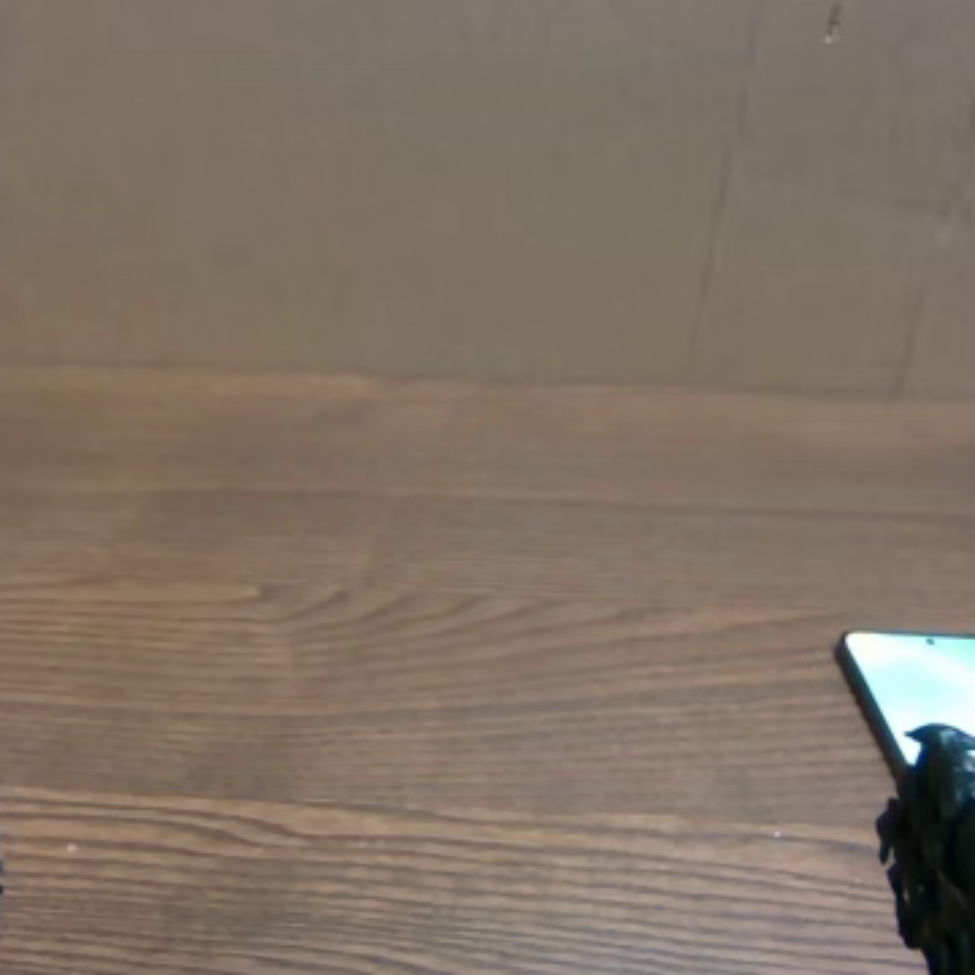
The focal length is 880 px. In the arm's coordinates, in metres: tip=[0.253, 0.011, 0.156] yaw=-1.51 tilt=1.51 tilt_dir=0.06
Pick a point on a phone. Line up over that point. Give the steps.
Phone: at (930, 678)
Spot straight below the gripper: below the picture
Gap right in the picture ≈ 0.211 m
Gap up in the picture ≈ 0.200 m
Picture right, in the arm's axes = (cos(yaw), sin(yaw)) = (cos(-1.51), sin(-1.51)) = (0.061, -0.998)
Picture up, in the arm's axes = (-sin(yaw), cos(yaw)) = (0.998, 0.061)
Move = gap right × picture right + gap up × picture up = 0.211 × (0.061, -0.998) + 0.200 × (0.998, 0.061) = (0.212, -0.198) m
Goal = tip + move = (0.253, 0.011) + (0.212, -0.198) = (0.465, -0.187) m
Distance to move = √(0.212² + (-0.198)²) = 0.290 m
Already lined up (within 0.02 m)? 0.290 ≥ 0.02, so no
